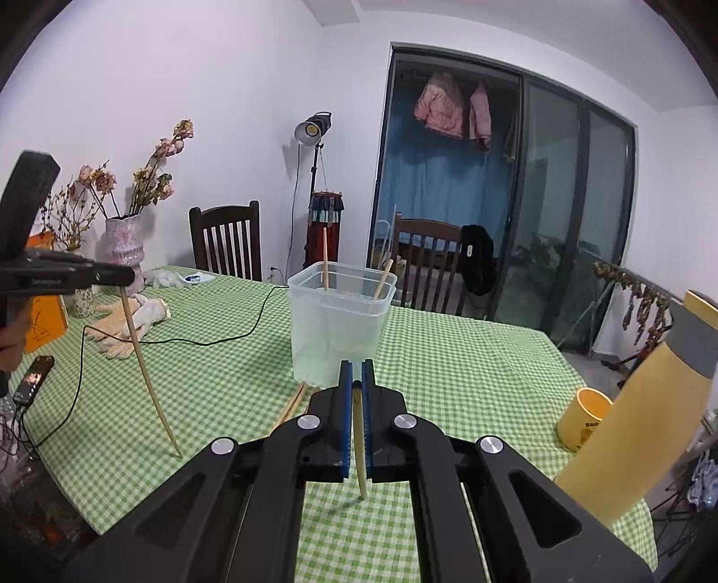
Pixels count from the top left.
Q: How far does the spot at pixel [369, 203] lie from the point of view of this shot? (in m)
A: 1.973 meters.
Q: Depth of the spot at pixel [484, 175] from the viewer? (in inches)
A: 107.1 inches.
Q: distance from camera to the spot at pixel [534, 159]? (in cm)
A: 165.6 centimeters.
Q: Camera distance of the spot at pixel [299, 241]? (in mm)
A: 1979 millimeters.
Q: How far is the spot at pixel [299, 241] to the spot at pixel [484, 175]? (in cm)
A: 225.8 centimeters.
